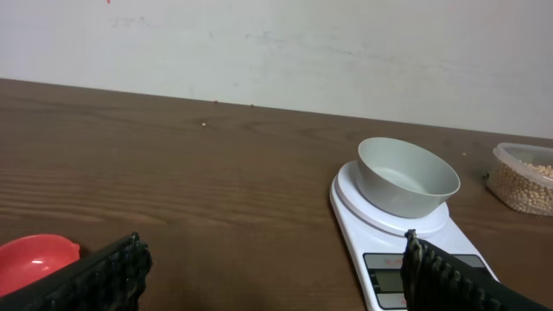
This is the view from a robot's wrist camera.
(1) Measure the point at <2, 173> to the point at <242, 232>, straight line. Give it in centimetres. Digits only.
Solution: 28.9
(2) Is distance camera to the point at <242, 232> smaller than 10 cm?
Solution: no
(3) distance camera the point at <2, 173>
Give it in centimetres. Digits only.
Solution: 32.3
